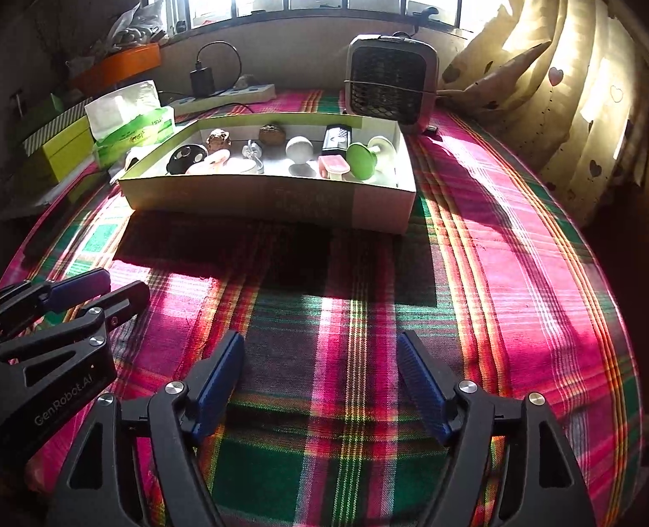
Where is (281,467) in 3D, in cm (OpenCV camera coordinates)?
(-1.7, 8.4, 8.2)

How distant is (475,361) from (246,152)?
0.840ft

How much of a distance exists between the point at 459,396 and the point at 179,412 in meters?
0.09

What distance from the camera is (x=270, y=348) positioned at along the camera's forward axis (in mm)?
120

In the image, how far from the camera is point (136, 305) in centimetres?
12.2

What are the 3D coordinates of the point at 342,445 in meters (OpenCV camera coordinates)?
(0.008, 0.076, 0.090)

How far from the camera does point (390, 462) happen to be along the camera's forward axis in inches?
3.27

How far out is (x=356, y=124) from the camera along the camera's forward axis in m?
0.25

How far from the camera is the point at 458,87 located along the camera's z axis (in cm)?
41.6

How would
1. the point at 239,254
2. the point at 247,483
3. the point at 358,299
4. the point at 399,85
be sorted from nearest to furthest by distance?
the point at 247,483 → the point at 358,299 → the point at 239,254 → the point at 399,85

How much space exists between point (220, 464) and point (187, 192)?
17.4 centimetres

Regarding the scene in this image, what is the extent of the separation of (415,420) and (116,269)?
21.5 centimetres

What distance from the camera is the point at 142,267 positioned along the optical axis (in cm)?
15.1

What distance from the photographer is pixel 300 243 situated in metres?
0.17

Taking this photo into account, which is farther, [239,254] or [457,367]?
[239,254]

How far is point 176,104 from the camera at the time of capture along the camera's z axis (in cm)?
42.3

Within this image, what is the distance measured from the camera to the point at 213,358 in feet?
0.28

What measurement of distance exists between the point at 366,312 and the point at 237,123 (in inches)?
10.21

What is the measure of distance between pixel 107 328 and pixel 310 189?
140 millimetres

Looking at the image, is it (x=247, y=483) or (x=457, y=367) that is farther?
(x=457, y=367)

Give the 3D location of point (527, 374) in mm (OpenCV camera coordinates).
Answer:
(115, 61, 103)

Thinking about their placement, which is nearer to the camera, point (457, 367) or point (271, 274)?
point (457, 367)

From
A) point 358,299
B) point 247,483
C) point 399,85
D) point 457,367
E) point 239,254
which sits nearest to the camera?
point 247,483
